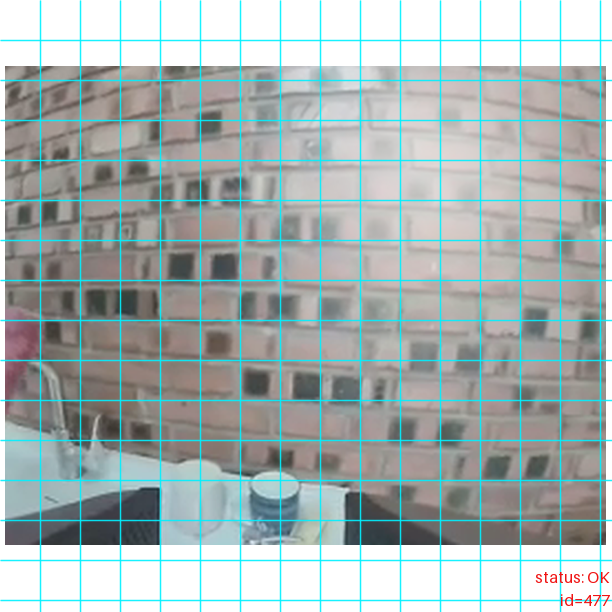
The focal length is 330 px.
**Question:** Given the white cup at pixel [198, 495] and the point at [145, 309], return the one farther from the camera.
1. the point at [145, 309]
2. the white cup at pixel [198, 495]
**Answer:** 1

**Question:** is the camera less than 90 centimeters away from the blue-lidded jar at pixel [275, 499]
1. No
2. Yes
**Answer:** 2

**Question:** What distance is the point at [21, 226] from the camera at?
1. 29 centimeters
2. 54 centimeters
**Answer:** 2

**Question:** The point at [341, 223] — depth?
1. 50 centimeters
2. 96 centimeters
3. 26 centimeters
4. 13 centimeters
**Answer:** 1

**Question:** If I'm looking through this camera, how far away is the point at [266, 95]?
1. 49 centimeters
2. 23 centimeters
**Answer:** 1

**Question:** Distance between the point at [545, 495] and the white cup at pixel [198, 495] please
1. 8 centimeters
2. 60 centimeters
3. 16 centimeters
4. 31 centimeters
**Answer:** 2

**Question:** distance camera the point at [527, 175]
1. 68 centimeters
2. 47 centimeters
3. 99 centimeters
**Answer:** 2

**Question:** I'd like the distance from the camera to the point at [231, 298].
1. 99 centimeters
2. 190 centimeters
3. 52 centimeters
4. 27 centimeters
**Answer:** 3

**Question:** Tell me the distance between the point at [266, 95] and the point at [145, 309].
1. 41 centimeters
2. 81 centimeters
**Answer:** 1

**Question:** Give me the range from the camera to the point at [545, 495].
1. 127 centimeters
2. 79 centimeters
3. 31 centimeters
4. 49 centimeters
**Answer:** 4

